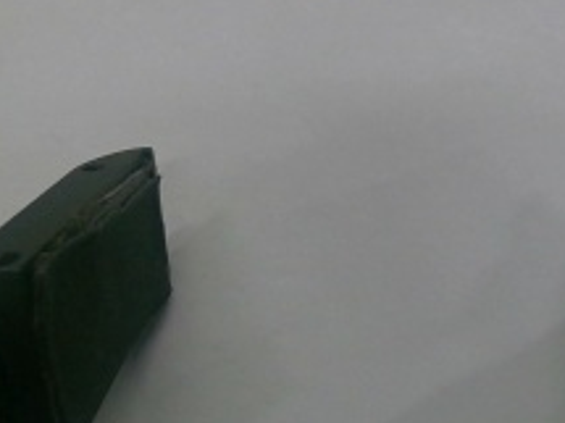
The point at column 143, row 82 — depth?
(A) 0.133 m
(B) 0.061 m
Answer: A
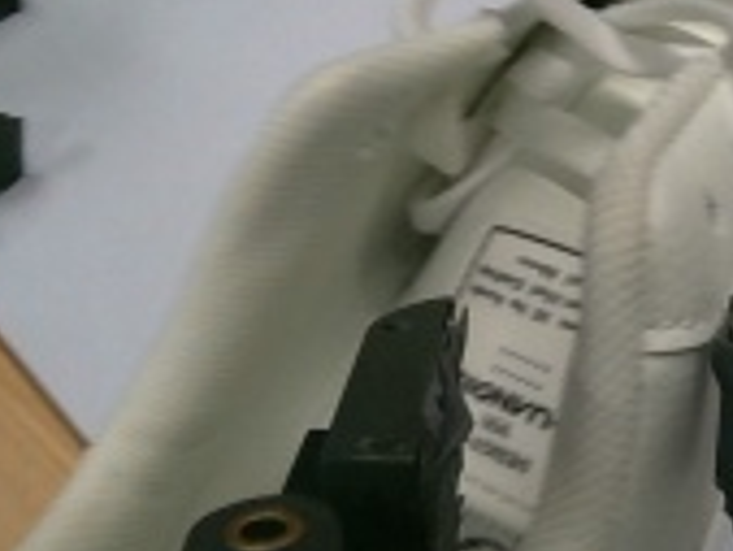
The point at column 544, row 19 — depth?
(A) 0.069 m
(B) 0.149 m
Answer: B
